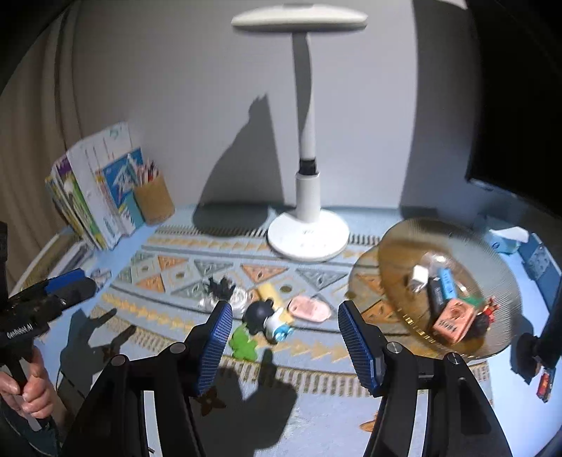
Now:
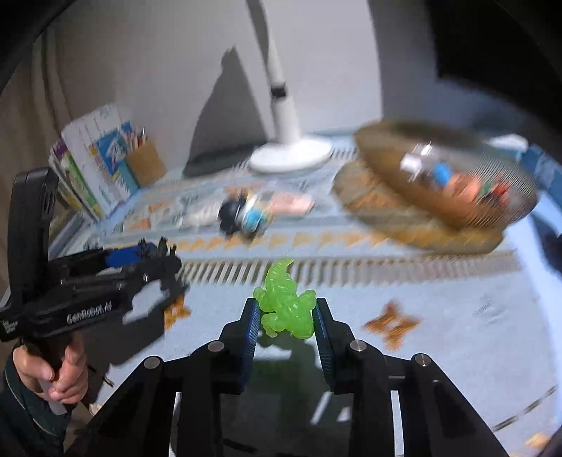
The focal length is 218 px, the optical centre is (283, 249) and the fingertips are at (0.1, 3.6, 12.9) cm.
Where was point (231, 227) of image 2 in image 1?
[257, 330]
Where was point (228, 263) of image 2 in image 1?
[255, 365]
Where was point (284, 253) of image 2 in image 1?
[304, 364]
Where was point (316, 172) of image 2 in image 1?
[331, 261]
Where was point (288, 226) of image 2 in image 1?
[306, 331]
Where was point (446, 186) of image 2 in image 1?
[444, 311]
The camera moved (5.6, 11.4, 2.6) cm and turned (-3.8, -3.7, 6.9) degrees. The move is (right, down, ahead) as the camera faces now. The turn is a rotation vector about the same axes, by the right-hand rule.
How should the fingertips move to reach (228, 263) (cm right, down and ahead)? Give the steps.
In image 1: (255, 365)
Lens distortion: too large to triangulate
Estimated depth ≈ 22.5 cm
Right of the camera = (x − centre x) × depth ÷ focal length = (228 − 283) × 22.5 ÷ 218 = -5.7 cm
Down from the camera = (y − centre y) × depth ÷ focal length = (263 − 249) × 22.5 ÷ 218 = 1.4 cm
Offset = (right, down, depth) − fingertips = (-5.7, 1.4, 22.5) − (0.1, 3.6, 12.9) = (-5.8, -2.2, 9.6) cm
Between the fingers? no
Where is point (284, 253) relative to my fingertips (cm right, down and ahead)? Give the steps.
In image 1: (304, 364)
Lens distortion: too large to triangulate
Estimated depth ≈ 21.8 cm
Right of the camera = (x − centre x) × depth ÷ focal length = (284 − 283) × 21.8 ÷ 218 = 0.1 cm
Down from the camera = (y − centre y) × depth ÷ focal length = (253 − 249) × 21.8 ÷ 218 = 0.4 cm
Offset = (right, down, depth) − fingertips = (0.1, 0.4, 21.8) − (0.1, 3.6, 12.9) = (0.0, -3.2, 8.9) cm
Between the fingers? no
